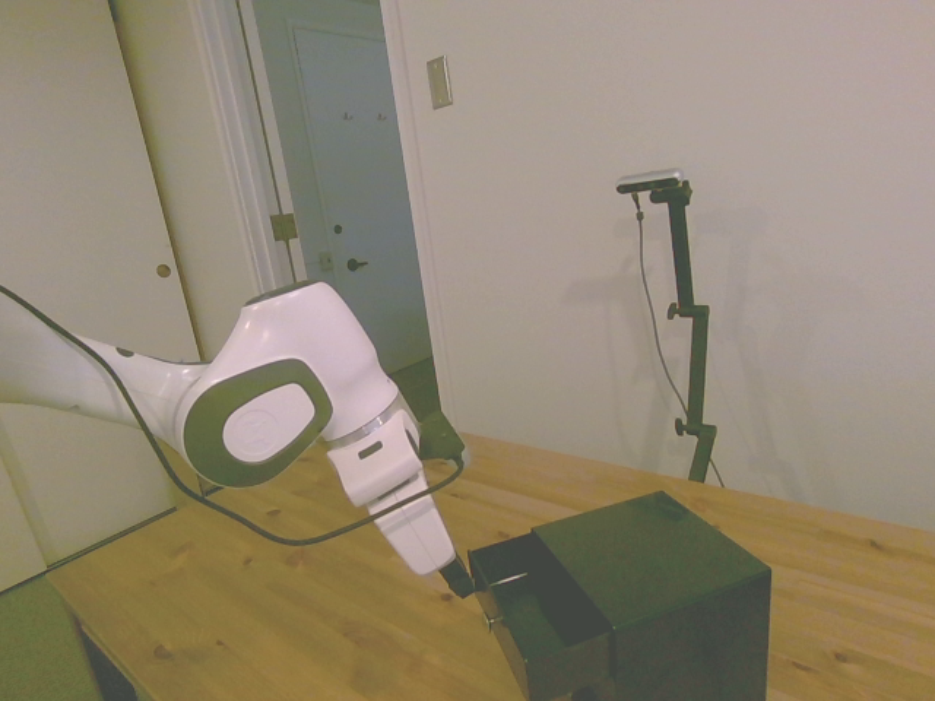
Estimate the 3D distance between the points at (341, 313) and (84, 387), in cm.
21.1
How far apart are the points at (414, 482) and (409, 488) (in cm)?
0.6
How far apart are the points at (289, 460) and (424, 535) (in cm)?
12.1
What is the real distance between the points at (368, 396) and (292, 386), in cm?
7.3
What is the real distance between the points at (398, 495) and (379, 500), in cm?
1.6
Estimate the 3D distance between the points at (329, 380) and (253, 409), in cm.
6.8
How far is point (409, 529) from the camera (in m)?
0.45
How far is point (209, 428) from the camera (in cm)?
40.7
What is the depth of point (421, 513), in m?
0.45
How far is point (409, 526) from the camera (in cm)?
45.2
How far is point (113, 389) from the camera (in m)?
0.47
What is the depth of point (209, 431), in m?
0.41
